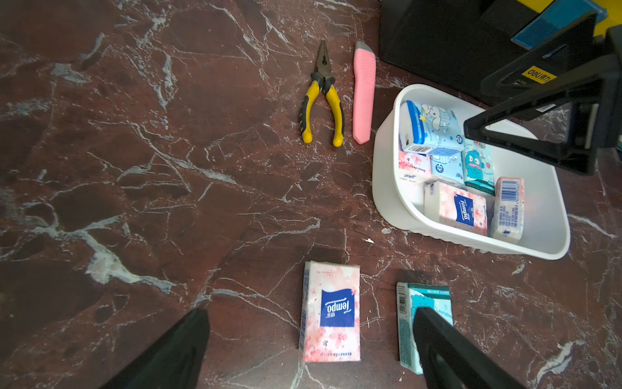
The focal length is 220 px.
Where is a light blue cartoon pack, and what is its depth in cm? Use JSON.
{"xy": [431, 128], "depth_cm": 24.9}
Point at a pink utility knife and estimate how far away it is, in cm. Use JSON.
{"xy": [363, 54], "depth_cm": 32.0}
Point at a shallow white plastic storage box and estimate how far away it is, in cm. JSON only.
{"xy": [545, 241], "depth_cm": 26.9}
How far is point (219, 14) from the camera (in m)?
0.285
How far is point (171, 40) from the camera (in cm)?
25.5
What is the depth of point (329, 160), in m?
0.270
